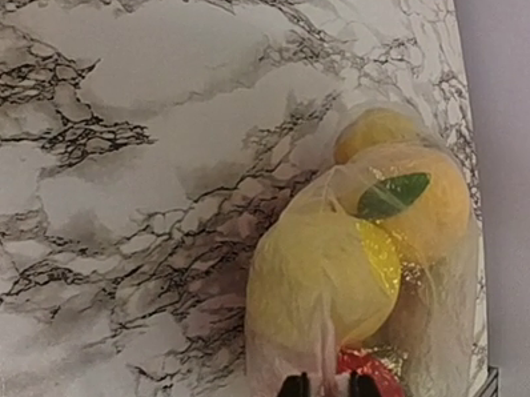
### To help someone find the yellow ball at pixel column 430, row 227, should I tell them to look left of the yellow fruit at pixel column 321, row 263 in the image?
no

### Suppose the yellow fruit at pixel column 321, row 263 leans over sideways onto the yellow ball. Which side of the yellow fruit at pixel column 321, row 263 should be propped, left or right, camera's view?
right

